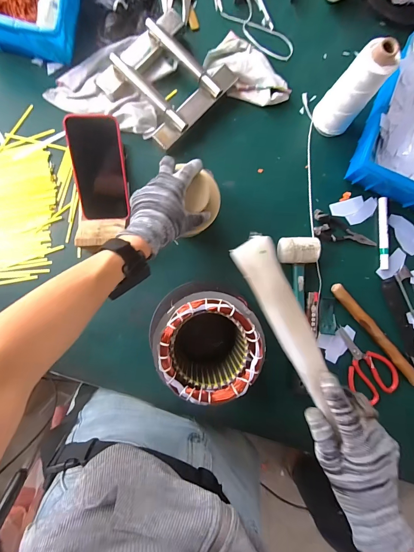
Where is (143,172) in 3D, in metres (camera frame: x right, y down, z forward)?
(-0.124, -0.202, 0.574)

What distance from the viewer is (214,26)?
1.907 ft

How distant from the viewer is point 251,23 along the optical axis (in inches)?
23.11

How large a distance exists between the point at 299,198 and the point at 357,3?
426mm

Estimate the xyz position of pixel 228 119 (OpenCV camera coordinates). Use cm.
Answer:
(4.2, -30.8, 57.8)

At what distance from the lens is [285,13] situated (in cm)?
59.3

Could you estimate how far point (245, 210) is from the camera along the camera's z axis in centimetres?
57.8

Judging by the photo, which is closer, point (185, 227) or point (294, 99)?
point (185, 227)

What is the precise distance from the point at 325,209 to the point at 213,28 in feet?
1.380

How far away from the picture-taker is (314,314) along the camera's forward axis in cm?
56.2

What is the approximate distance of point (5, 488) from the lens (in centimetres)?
62.0

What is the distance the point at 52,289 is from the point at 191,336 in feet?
0.822

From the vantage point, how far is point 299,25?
0.594 meters

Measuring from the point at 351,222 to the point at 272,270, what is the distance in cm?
39.8

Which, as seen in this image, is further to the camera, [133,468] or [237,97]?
[237,97]

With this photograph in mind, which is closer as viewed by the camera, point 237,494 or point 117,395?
point 237,494

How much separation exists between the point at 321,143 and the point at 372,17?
11.38 inches

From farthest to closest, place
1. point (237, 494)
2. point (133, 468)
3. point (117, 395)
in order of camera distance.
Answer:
point (117, 395) → point (237, 494) → point (133, 468)

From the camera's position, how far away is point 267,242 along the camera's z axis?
27.0 centimetres

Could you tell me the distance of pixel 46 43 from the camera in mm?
520

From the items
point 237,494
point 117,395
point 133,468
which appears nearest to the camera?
point 133,468

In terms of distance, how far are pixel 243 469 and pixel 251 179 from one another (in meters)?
0.533

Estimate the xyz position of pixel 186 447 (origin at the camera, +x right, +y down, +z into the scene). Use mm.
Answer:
(-29, 243, 417)
